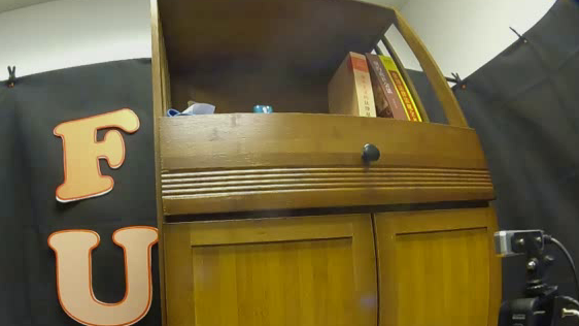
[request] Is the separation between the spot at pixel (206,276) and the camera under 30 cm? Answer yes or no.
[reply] No.
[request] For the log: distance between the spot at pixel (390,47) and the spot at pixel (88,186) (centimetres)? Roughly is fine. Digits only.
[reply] 100
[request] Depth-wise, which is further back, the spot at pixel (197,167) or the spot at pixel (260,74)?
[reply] spot at pixel (260,74)
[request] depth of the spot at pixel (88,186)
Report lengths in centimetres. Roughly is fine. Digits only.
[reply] 82
